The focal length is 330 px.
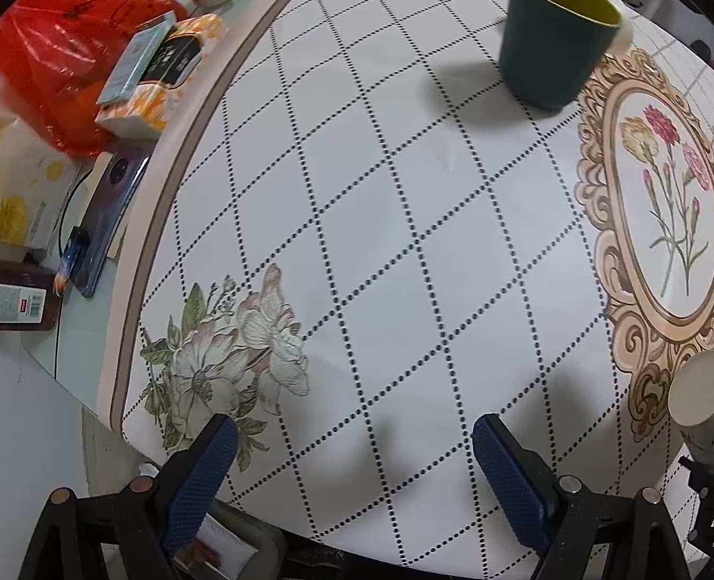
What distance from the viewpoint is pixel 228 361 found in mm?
211

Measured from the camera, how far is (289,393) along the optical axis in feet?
0.659

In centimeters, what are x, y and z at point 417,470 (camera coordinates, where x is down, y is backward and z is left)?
(11.3, -18.0, -3.9)

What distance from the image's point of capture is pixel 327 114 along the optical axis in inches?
8.73

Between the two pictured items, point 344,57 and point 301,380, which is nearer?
point 301,380

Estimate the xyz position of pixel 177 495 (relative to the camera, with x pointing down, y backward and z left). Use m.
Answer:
(0.050, -0.060, 0.046)

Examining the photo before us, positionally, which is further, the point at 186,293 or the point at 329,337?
the point at 186,293

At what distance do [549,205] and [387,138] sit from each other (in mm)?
120

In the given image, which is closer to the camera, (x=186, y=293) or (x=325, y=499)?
(x=325, y=499)

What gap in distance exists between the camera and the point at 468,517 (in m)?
0.169

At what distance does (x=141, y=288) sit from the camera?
23.5 cm

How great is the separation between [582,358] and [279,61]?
0.340 m

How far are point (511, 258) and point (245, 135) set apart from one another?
219mm

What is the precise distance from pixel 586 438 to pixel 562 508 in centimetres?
15.5

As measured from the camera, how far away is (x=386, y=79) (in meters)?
0.217

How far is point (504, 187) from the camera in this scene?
0.633 feet

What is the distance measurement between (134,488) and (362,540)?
0.601 feet

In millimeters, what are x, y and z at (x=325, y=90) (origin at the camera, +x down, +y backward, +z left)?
(-162, -225, 25)

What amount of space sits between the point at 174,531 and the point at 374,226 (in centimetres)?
18.9

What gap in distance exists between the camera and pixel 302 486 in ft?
0.626

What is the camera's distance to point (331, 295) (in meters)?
0.204
